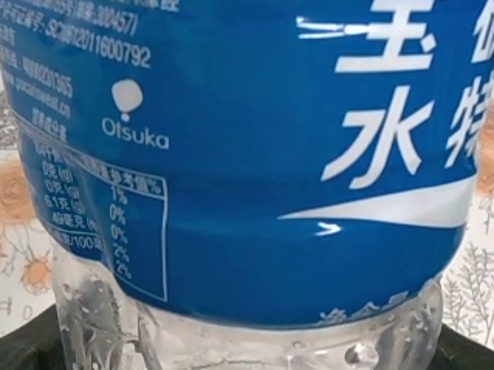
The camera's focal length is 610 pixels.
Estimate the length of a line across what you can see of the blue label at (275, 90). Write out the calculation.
Physical size ≈ 5.8 cm
Edge pixels: (0, 60), (482, 113)
Size in pixels = √((482 − 0)² + (113 − 60)²) = 485 px
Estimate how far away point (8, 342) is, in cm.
10.4
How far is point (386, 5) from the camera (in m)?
0.058
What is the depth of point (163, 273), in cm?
6.8
